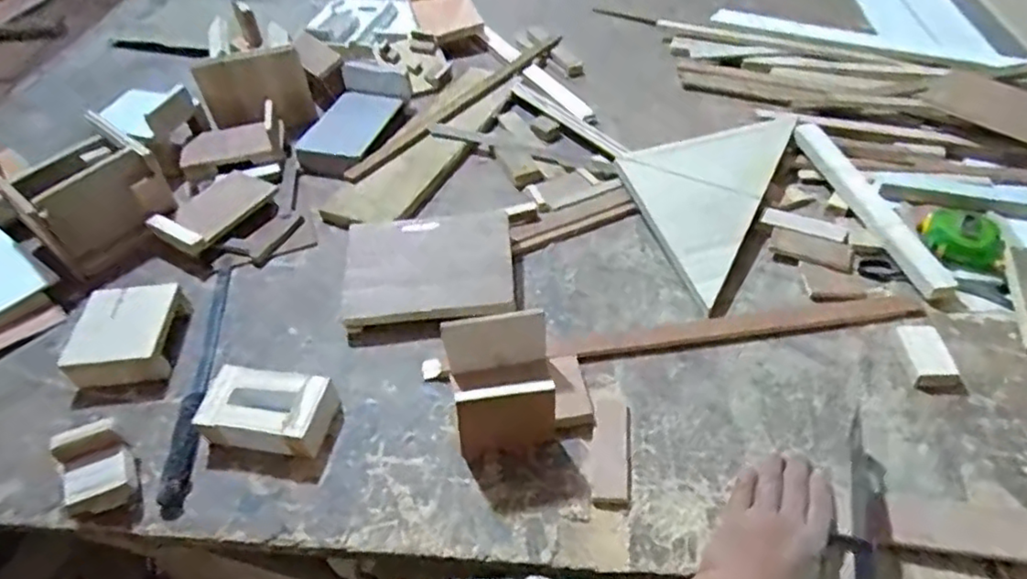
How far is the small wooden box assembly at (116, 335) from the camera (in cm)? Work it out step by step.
Opposite edges: (58, 366), (190, 304)
True size ≈ 15.0 cm
Size in pixels = √((190 − 58)² + (366 − 304)²) = 146 px
Focal length ≈ 640 px
Depth = focal length × true size / size in pixels = 640 × 15.0 / 146 = 65.8 cm
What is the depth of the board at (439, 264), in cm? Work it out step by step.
Opposite edges: (343, 280), (513, 263)
True size ≈ 18.3 cm
Size in pixels = √((513 − 343)² + (280 − 263)²) = 171 px
Depth = focal length × true size / size in pixels = 640 × 18.3 / 171 = 68.5 cm
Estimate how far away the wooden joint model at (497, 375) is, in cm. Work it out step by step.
Opposite edges: (494, 315), (514, 454)
True size ≈ 12.6 cm
Size in pixels = √((514 − 494)² + (454 − 315)²) = 140 px
Depth = focal length × true size / size in pixels = 640 × 12.6 / 140 = 57.6 cm
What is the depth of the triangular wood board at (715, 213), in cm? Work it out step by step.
Opposite edges: (710, 133), (709, 309)
True size ≈ 20.9 cm
Size in pixels = √((710 − 709)² + (309 − 133)²) = 176 px
Depth = focal length × true size / size in pixels = 640 × 20.9 / 176 = 76.0 cm
